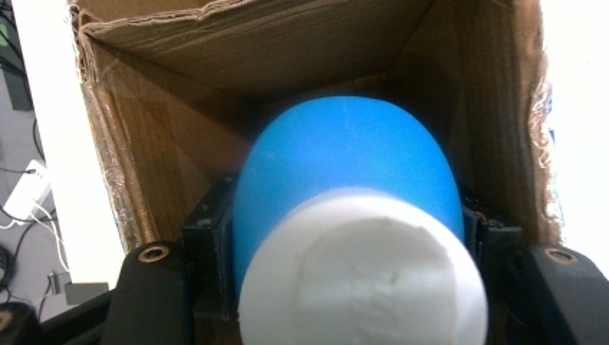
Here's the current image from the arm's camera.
### Checking: how far is the spot at <150, 262> from my camera right now (centimeters)? Round it.
Estimated at 7 cm.

### Roughly how far is the spot at <579, 207> from the spot at <150, 262> in the actual scene (centimeters)? Round it.
Best guess: 26 cm.

### In this photo, does the spot at <579, 207> lie less than 40 cm from the point the shot was taken from? Answer yes or no.
Yes

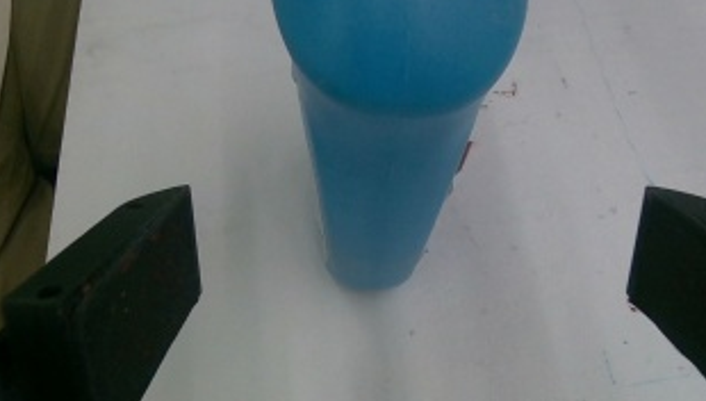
### Checking: how far is the bottle @ <386, 124> from my camera right now (centimeters)? Round it.
Estimated at 9 cm.

### Roughly how far is the spot at <62, 226> from the bottle @ <386, 124> in the actual scene (centimeters)? Round it.
Best guess: 21 cm.

### In this photo, does the spot at <468, 28> lie less than 10 cm from the point the shot was taken from? Answer yes or no.
Yes

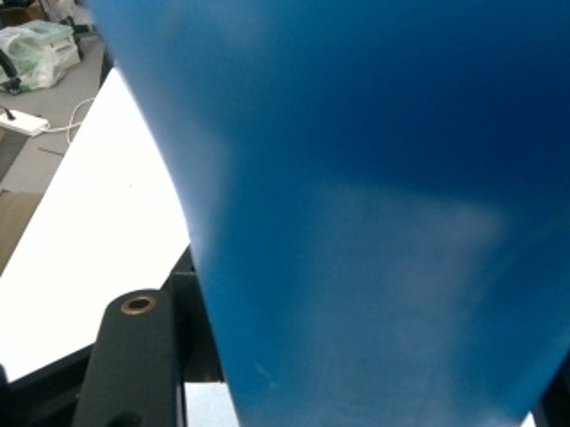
### Checking: how far is the spot at <81, 41> from my camera right now (centimeters)? Round it.
Estimated at 241 cm.

### Roughly how far is the spot at <40, 18> from the spot at <15, 308> in the actual scene (centimeters)? Round it.
Best guess: 275 cm.

### In this photo, does the spot at <65, 209> lie less than 16 cm from the point the shot was taken from? Answer yes or no.
No

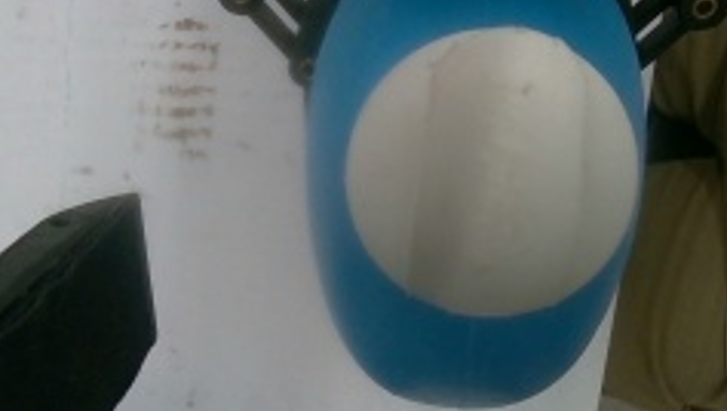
### Checking: how far is the spot at <544, 13> from my camera right now (centimeters)? Round it.
Estimated at 9 cm.

### Roughly how far is the spot at <342, 26> from the spot at <544, 13> in the actual scene (centimeters)? Round it.
Best guess: 3 cm.

### In this photo, does the spot at <357, 62> lie less than 20 cm from the point the shot was taken from? Answer yes or no.
Yes

